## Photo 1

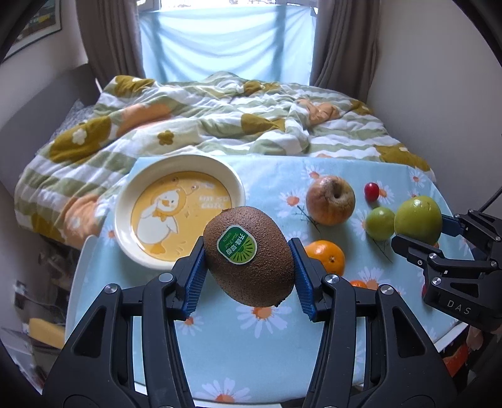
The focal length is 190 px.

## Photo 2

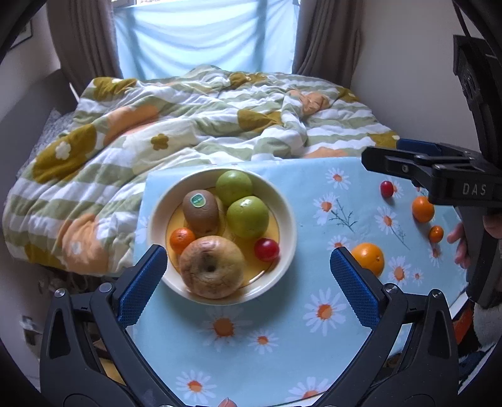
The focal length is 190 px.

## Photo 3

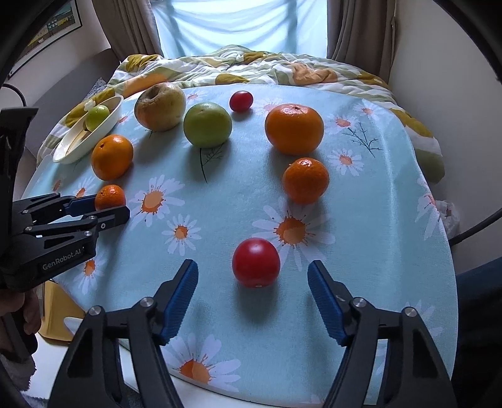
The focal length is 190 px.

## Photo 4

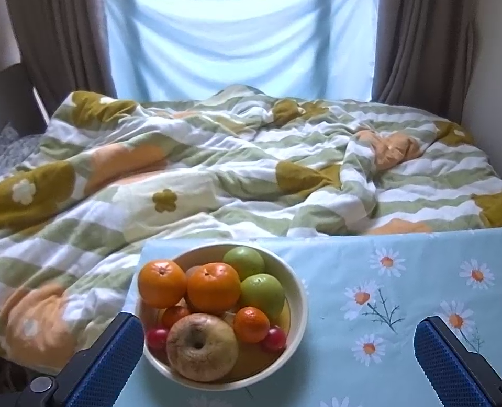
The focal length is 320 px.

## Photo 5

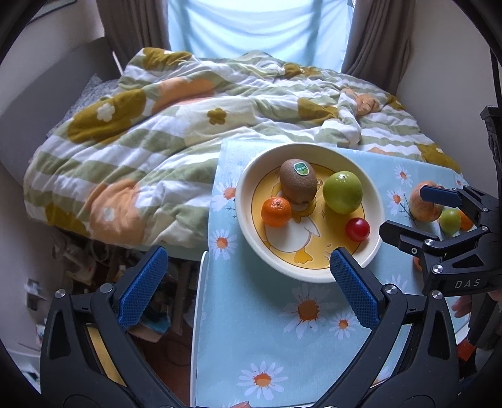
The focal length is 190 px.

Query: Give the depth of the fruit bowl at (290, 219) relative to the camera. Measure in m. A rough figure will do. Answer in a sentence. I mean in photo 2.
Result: The camera is 0.25 m from the fruit bowl at (290, 219).
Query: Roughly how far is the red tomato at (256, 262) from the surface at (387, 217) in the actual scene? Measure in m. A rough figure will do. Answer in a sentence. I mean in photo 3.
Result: I'd say 0.13 m.
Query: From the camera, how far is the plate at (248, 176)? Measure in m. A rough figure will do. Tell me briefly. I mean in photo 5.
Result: Maybe 0.25 m.
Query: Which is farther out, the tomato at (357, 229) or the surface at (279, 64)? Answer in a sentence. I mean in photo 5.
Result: The more distant is the surface at (279, 64).
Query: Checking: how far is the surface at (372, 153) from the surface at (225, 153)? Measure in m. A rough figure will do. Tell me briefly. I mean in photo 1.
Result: 0.53 m
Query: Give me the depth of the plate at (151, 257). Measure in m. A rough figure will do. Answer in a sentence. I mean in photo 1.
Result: I'd estimate 0.22 m.
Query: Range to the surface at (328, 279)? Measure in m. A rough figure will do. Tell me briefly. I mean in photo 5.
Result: Somewhere near 0.17 m.
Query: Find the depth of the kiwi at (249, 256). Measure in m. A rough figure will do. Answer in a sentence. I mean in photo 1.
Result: The depth is 0.09 m.
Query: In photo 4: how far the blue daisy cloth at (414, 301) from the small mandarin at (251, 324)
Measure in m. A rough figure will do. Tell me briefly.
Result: Estimated: 0.22 m.
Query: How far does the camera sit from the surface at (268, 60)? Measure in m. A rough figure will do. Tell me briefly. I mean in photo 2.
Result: Roughly 1.24 m from the viewpoint.
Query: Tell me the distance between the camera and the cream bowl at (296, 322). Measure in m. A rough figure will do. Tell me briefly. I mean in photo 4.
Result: 0.33 m.
